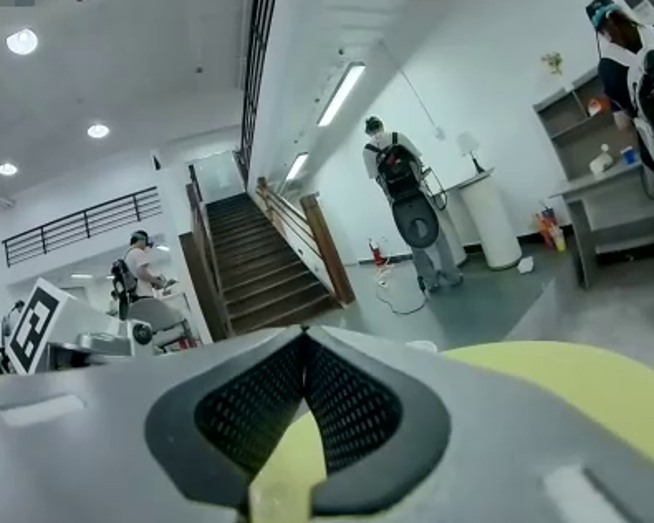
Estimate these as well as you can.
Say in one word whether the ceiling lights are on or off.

On

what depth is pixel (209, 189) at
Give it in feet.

21.5 feet.

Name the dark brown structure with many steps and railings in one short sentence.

It is a staircase.

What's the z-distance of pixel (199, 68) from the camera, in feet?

14.0 feet.

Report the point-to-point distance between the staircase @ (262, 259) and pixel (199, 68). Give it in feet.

15.9 feet.

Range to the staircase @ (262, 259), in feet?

12.0 feet.

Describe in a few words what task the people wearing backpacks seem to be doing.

Collecting data with wearable gear

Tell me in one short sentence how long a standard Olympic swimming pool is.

An Olympic swimming pool is 50 metres long.

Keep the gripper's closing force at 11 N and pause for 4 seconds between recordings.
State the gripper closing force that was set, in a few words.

11 N

